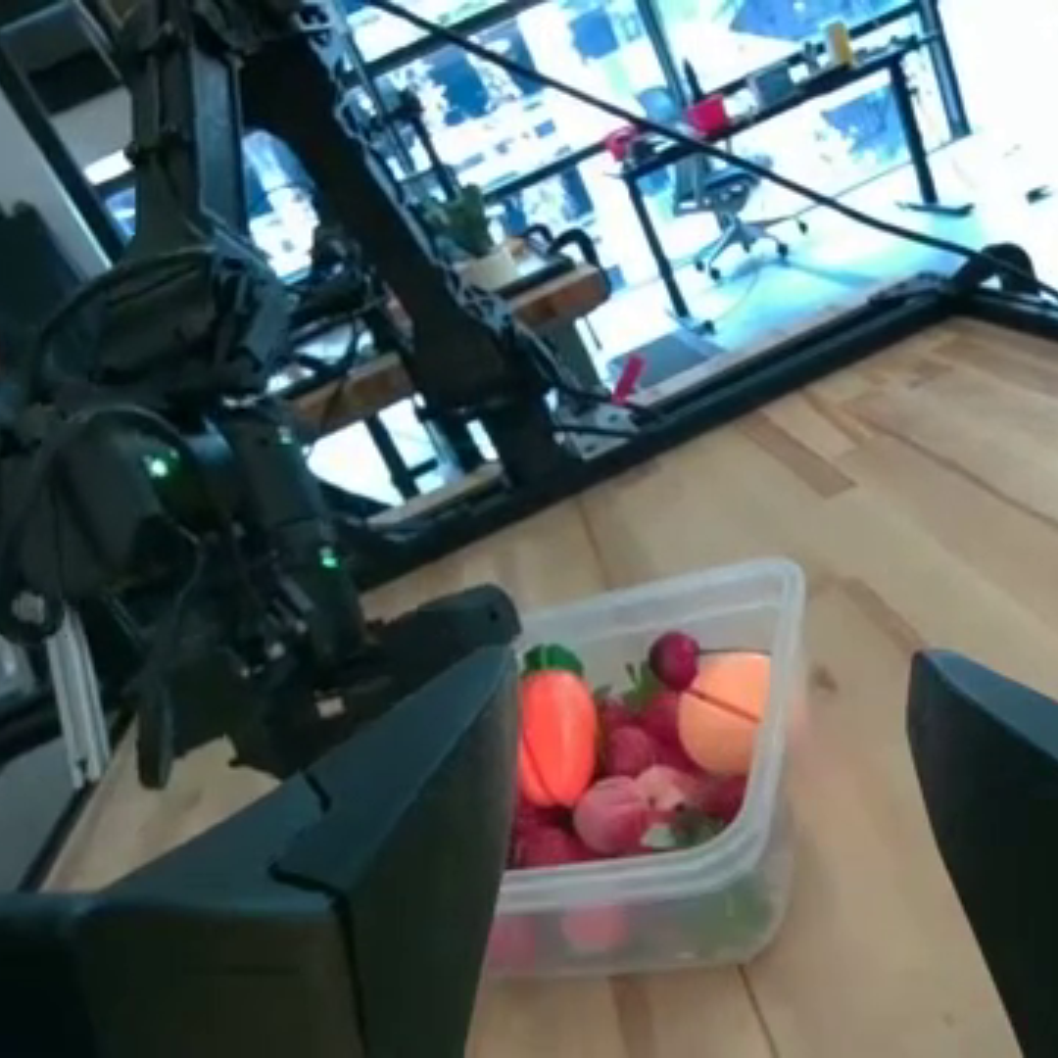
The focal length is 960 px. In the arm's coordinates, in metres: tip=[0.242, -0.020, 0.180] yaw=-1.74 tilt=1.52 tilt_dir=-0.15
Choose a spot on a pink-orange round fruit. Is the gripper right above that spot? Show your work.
Pink-orange round fruit: pixel (727, 706)
Where the gripper would land: below the image
Gap right in the image: about -0.039 m
Gap up in the image: about 0.222 m
Image right, in the arm's axes = (cos(yaw), sin(yaw)) = (cos(-1.74), sin(-1.74)) = (-0.168, -0.986)
Image up, in the arm's axes = (-sin(yaw), cos(yaw)) = (0.986, -0.168)
Move = gap right * image right + gap up * image up = -0.039 * (-0.168, -0.986) + 0.222 * (0.986, -0.168) = (0.225, 0.001) m
Goal = tip + move = (0.242, -0.020) + (0.225, 0.001) = (0.467, -0.019) m
Length of the move = sqrt(0.225^2 + 0.001^2) = 0.225 m
Lined up (within 0.02 m)? 0.225 >= 0.02, so no
